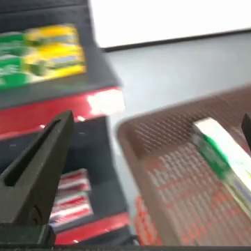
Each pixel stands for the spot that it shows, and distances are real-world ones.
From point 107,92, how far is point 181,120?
15.8cm

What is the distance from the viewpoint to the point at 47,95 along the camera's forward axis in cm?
33.5

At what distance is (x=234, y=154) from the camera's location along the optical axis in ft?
1.23

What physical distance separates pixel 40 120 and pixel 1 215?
296 mm

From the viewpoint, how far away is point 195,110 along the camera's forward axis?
43.5 centimetres

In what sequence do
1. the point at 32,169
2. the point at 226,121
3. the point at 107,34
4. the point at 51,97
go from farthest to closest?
the point at 107,34, the point at 226,121, the point at 51,97, the point at 32,169

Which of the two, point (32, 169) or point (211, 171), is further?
point (211, 171)

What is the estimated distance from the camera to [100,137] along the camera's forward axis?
2.137 feet

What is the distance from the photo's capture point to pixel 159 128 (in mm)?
420

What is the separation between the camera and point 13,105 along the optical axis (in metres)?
0.33

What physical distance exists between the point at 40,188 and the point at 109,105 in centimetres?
29.2

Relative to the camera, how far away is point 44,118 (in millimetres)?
349

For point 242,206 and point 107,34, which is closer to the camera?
point 242,206

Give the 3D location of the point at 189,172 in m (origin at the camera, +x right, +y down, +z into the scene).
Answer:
(0.120, 0.088, 0.417)

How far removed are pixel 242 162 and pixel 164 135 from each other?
144 millimetres

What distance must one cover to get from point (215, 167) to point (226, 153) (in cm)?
4.4

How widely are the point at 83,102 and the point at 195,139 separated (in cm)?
23.4

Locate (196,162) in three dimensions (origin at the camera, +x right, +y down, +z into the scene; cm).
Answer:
(13.6, 7.0, 42.8)

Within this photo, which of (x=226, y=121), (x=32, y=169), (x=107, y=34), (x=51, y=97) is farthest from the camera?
(x=107, y=34)

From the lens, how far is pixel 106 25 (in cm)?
210.2

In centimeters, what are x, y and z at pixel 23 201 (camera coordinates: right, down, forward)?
(-3.2, 2.4, 7.4)

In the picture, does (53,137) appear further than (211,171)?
No

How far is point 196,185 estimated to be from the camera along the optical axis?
39.9 centimetres
